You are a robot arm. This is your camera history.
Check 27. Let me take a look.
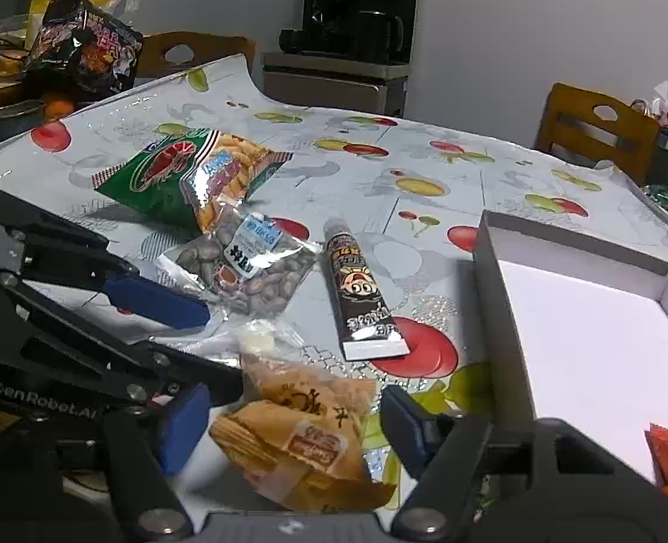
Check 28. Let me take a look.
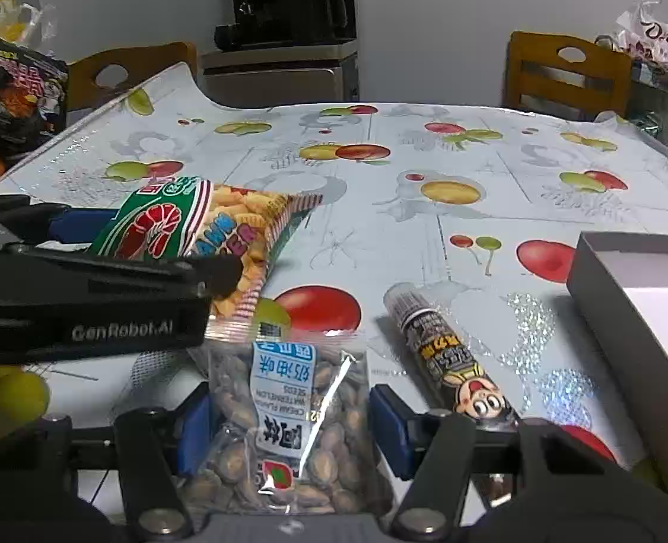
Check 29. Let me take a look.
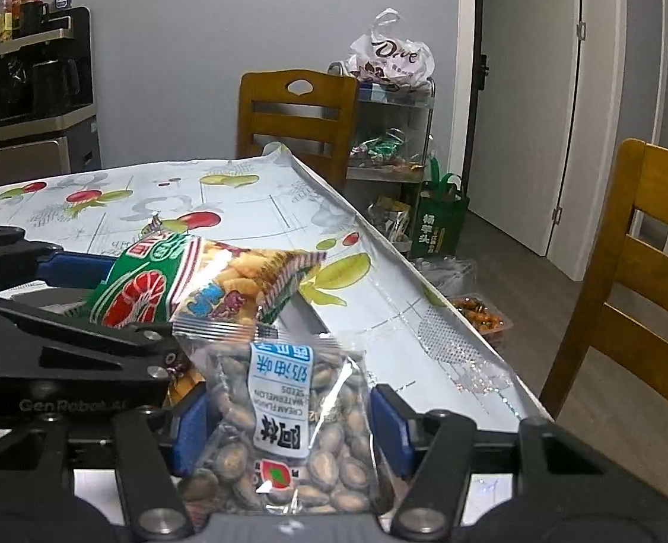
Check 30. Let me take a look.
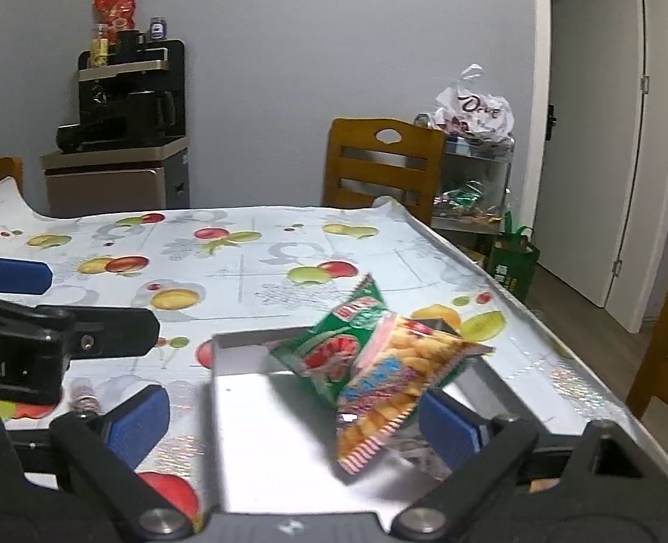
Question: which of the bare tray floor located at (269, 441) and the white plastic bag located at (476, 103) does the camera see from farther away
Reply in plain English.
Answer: As for the bare tray floor located at (269, 441) and the white plastic bag located at (476, 103), the farther away is the white plastic bag.

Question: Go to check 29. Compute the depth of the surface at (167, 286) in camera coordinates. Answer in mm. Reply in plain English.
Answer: Relative to the camera, the surface at (167, 286) sits at a depth of 201 mm.

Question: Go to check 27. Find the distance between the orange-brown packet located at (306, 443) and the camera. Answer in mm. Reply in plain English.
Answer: The depth of the orange-brown packet located at (306, 443) is 116 mm.

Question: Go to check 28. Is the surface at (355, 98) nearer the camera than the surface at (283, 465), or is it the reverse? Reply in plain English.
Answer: Of the surface at (355, 98) and the surface at (283, 465), nearest the camera position is the surface at (283, 465).

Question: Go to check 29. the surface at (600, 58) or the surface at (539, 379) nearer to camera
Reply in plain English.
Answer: From the camera's viewpoint, the closer of the surface at (600, 58) and the surface at (539, 379) is the surface at (539, 379).

